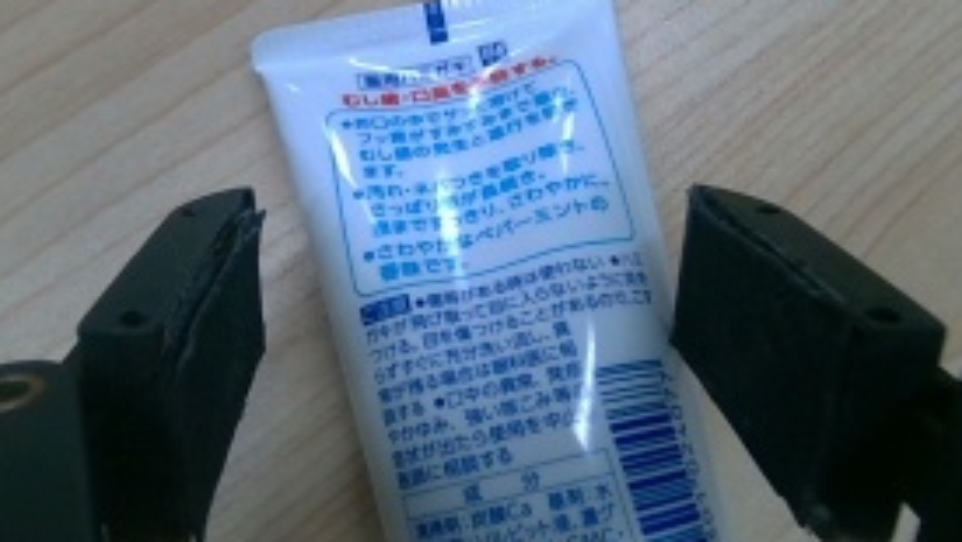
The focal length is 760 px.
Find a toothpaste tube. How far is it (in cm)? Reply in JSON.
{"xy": [449, 99], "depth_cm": 12.1}
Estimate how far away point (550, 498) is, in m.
0.092
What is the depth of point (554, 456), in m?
0.094
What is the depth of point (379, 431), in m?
0.103
